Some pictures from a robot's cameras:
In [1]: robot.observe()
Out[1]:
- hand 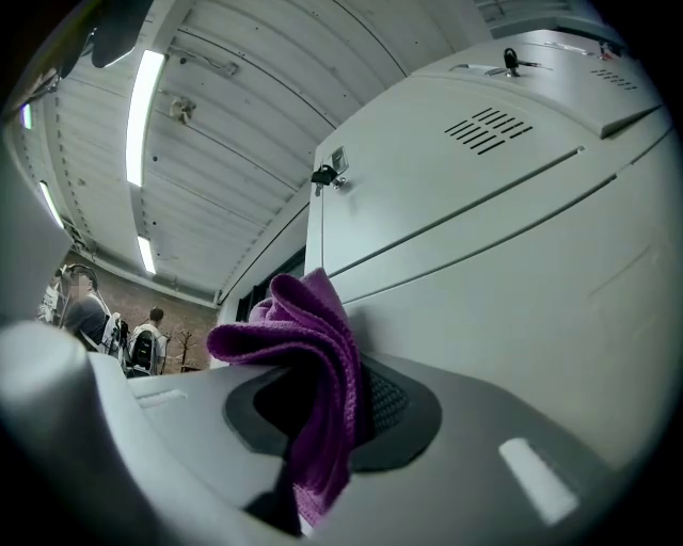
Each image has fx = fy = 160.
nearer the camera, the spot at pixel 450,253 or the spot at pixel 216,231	spot at pixel 450,253
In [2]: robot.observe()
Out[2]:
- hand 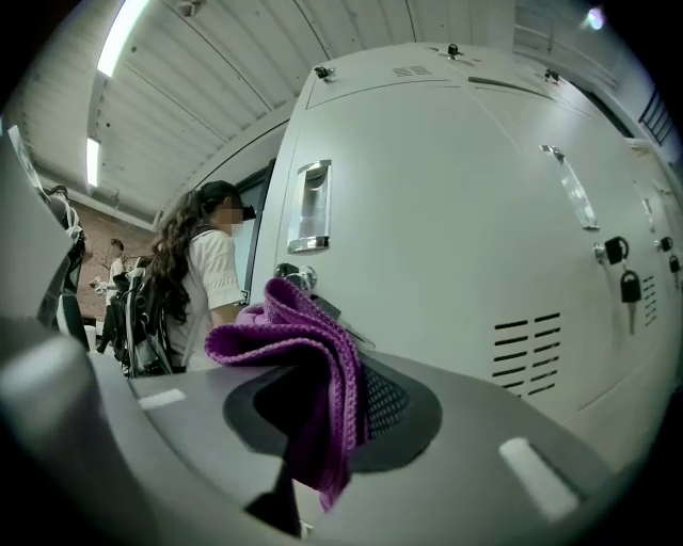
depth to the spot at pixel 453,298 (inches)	4
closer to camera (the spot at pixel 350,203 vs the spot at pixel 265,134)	spot at pixel 350,203
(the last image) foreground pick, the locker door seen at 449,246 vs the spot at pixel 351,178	locker door seen at 449,246
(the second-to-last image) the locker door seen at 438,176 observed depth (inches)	4
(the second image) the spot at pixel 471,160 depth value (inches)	4
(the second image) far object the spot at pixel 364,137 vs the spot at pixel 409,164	spot at pixel 364,137
